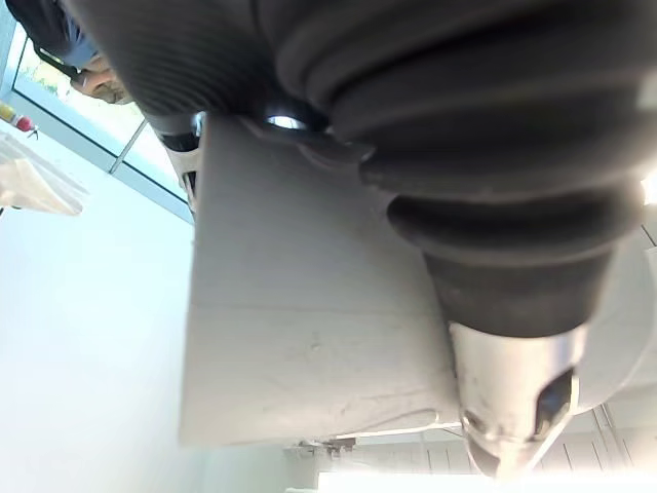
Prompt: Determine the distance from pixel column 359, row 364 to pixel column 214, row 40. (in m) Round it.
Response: Approximately 0.07m.

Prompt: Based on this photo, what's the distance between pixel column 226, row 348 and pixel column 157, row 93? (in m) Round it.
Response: Approximately 0.06m.

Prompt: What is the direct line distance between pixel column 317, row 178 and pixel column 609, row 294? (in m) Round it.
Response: Approximately 0.08m.

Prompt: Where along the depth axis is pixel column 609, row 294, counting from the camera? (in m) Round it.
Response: Approximately 0.08m.

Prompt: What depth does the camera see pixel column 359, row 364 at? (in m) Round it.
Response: Approximately 0.07m.

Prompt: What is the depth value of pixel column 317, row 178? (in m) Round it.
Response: Approximately 0.08m.

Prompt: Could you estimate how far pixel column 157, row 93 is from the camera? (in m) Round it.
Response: Approximately 0.07m.

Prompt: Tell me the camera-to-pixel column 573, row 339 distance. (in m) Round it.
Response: Approximately 0.06m.

